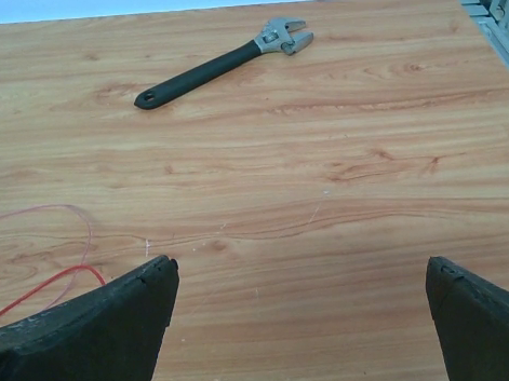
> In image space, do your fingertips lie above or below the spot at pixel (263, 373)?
Above
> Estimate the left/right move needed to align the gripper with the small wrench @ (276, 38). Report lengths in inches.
Left: 0.8 in
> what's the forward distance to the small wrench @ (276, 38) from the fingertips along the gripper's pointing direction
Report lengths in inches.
About 12.5 in
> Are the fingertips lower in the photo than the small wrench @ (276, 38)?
Yes
